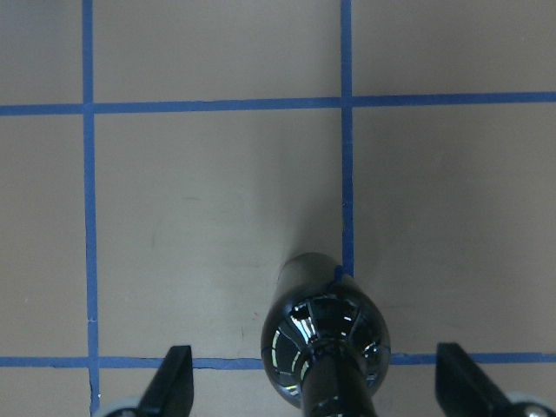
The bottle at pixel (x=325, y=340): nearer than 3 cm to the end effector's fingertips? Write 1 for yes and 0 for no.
0
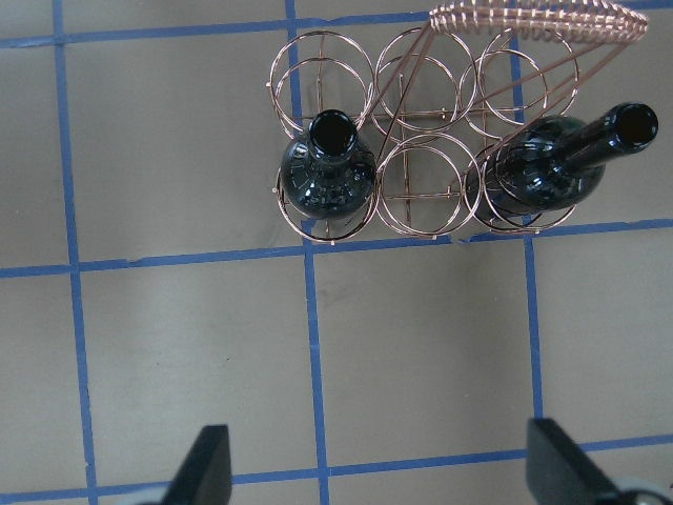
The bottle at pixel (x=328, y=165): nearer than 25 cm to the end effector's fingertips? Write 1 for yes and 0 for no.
1
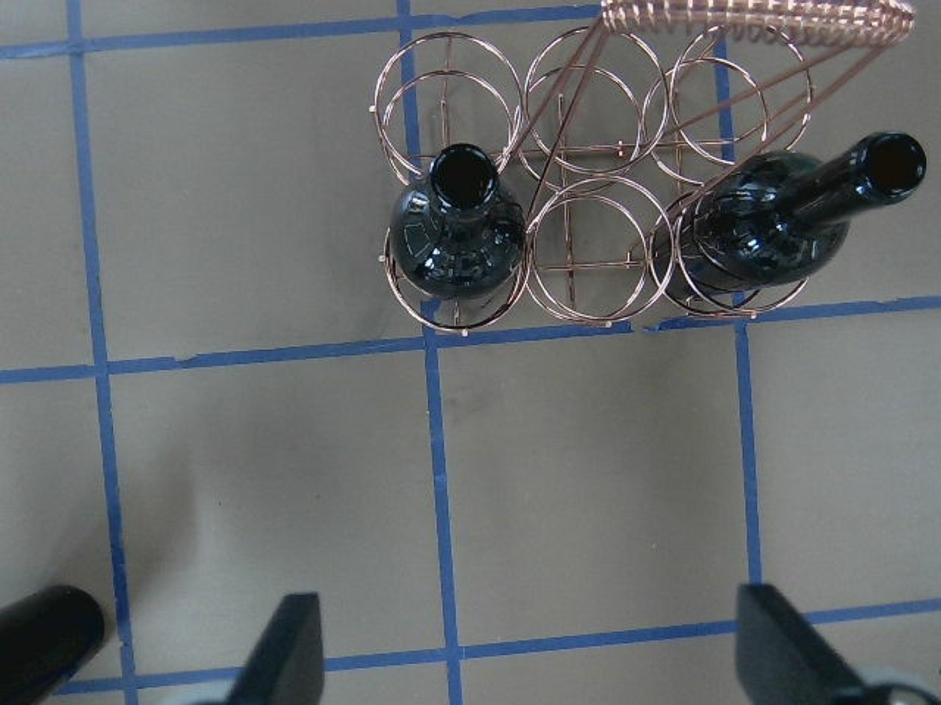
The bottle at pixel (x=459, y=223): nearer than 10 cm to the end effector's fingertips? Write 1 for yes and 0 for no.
0
